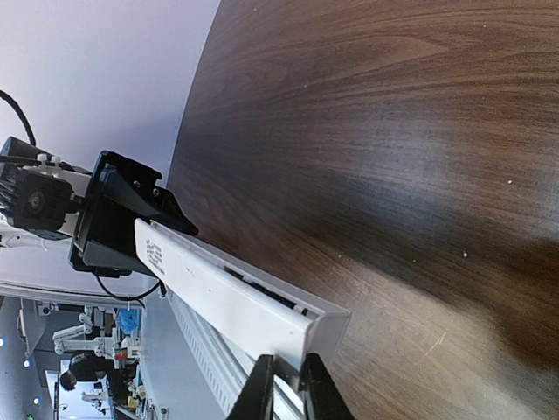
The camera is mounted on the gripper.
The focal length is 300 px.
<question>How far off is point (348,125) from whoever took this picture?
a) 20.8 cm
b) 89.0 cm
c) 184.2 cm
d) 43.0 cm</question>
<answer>a</answer>
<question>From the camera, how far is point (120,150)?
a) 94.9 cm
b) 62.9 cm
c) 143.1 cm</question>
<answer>b</answer>
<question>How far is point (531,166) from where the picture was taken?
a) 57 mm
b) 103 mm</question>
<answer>b</answer>
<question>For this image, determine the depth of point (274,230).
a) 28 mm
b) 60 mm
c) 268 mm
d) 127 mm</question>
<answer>c</answer>
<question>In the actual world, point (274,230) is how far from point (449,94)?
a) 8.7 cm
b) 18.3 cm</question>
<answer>b</answer>
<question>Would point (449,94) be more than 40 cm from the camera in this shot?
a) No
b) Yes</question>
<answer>a</answer>
